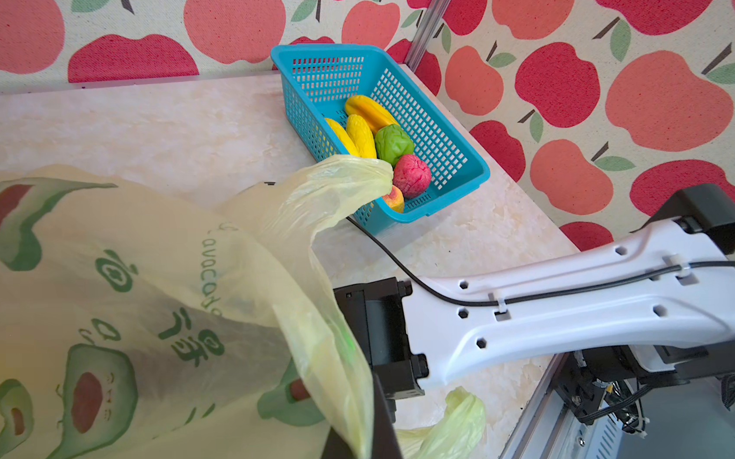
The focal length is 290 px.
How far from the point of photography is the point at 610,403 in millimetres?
455

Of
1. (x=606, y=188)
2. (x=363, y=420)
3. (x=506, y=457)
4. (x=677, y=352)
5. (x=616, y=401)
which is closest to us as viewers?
(x=363, y=420)

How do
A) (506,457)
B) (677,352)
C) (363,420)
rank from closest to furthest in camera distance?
(363,420)
(677,352)
(506,457)

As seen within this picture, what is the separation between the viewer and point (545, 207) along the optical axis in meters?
0.76

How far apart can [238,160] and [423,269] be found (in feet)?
1.09

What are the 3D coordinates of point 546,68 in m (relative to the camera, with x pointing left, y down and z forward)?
(-0.402, -0.341, 0.654)

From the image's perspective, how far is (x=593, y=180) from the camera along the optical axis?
0.66m

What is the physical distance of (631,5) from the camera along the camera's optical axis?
529mm

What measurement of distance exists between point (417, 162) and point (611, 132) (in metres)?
0.44

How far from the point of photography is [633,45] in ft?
1.79

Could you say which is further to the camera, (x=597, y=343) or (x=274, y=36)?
(x=274, y=36)

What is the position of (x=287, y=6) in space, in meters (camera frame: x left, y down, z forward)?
(0.155, -0.404, 0.550)

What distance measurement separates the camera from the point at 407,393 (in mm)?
176

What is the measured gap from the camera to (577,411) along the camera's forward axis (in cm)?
43.6

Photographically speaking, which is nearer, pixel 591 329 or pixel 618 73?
pixel 591 329

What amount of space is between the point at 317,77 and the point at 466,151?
11.84 inches

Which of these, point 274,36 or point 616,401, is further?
point 274,36

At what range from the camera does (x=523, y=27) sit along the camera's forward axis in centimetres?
66.0

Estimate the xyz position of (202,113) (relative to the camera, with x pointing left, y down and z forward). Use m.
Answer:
(0.270, -0.177, 0.466)

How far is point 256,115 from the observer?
51.1 centimetres

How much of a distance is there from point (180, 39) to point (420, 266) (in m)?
0.54

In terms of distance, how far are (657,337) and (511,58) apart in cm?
72.0

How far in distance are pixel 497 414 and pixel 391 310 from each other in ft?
1.01
